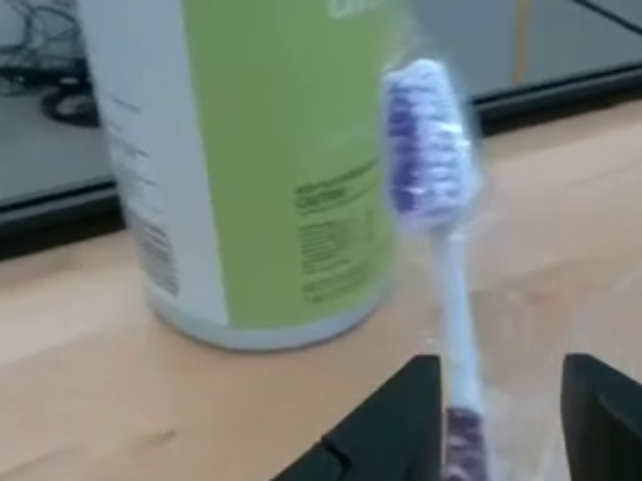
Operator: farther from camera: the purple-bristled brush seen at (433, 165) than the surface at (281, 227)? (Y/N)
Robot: N
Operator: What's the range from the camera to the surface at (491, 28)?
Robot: 279.7 cm
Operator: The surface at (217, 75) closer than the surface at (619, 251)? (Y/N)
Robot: Y
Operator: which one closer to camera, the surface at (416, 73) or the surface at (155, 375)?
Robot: The surface at (416, 73)
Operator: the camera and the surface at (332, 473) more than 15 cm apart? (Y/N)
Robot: N
